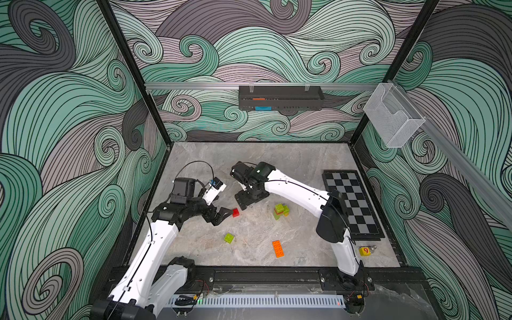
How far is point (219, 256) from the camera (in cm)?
80.8
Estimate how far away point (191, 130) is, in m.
1.209
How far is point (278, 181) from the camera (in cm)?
56.5
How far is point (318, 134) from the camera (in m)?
1.237
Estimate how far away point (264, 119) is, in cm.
114.7
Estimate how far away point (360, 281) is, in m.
0.648
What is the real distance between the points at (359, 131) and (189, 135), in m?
1.060
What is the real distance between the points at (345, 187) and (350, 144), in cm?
40.8
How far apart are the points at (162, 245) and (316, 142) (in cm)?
105.6
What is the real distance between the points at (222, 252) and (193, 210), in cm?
30.9
